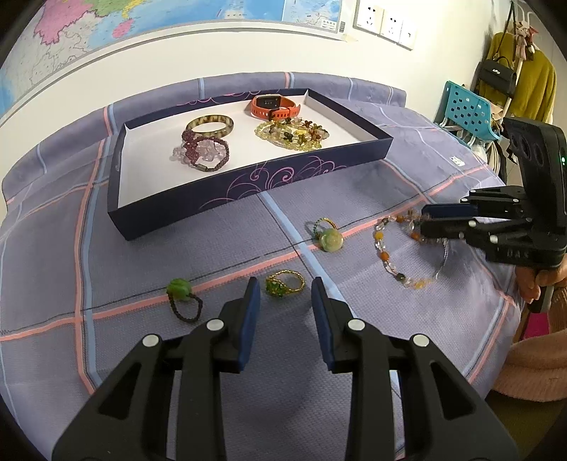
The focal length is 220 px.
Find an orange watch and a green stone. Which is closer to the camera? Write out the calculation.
Orange watch: at (282, 111), depth ≈ 26.6 cm
Green stone: at (331, 239), depth ≈ 15.0 cm
Compare the depths: 15.0 < 26.6
Answer: green stone
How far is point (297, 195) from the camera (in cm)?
18.6
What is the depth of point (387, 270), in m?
0.147
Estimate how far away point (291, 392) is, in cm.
9.2
